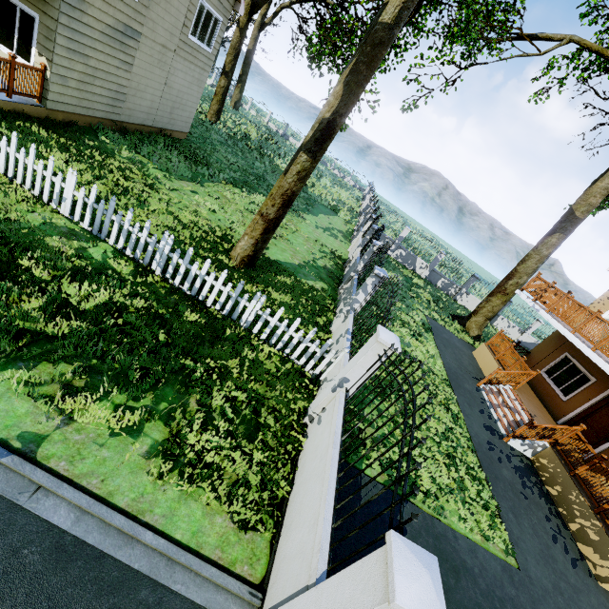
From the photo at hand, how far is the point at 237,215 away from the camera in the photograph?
11.8 metres

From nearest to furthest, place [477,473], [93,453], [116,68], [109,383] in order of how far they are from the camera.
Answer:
[93,453] → [109,383] → [477,473] → [116,68]

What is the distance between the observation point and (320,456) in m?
4.63

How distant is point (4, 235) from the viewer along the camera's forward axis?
211 inches

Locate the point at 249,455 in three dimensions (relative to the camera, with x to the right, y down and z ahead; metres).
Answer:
(-0.87, 2.41, 4.87)

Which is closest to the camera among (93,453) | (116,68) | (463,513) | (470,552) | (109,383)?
(93,453)

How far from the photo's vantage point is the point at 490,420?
1095 cm

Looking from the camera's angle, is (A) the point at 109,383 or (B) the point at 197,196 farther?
(B) the point at 197,196

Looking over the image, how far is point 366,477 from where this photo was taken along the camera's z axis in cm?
588

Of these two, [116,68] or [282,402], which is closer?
[282,402]

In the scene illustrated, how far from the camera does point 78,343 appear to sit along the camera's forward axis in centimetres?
477

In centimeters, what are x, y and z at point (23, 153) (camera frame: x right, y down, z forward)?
(-562, -301, 609)

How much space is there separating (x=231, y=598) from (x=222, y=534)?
0.64 m

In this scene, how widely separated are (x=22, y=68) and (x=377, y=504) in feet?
44.6

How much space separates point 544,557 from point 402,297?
11.8 metres

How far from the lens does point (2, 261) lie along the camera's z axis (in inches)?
201

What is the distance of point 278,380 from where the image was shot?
6.27 meters

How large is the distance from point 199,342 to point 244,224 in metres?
7.01

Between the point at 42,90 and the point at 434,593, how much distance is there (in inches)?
536

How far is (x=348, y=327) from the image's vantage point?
7574 mm

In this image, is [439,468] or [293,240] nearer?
[439,468]

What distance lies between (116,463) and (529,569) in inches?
327

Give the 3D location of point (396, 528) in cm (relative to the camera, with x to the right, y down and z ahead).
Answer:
(76, 187, 254)
